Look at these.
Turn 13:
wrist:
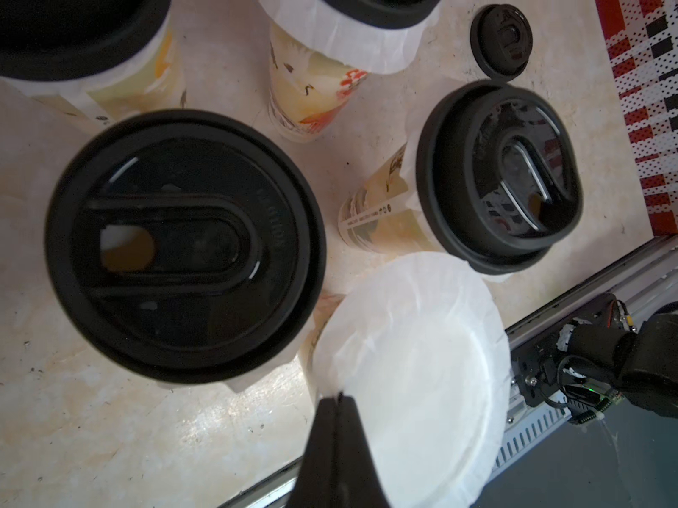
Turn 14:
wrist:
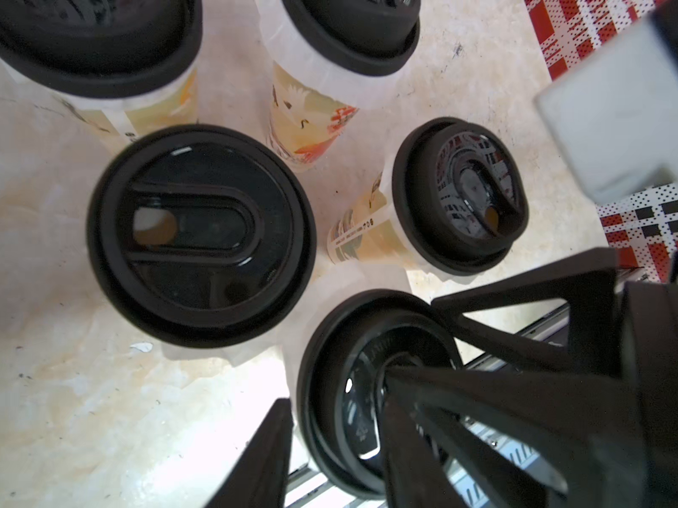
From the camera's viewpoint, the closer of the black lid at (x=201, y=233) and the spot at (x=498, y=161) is the black lid at (x=201, y=233).
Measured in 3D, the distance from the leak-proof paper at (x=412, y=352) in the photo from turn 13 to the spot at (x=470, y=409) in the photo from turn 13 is 3 centimetres.
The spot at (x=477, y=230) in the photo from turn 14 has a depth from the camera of 16 centimetres.
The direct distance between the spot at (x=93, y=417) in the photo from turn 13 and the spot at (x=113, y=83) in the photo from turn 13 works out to 25 centimetres.
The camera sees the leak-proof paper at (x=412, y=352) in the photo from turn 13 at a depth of 10 centimetres.
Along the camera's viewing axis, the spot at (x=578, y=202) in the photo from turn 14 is 50 centimetres out.
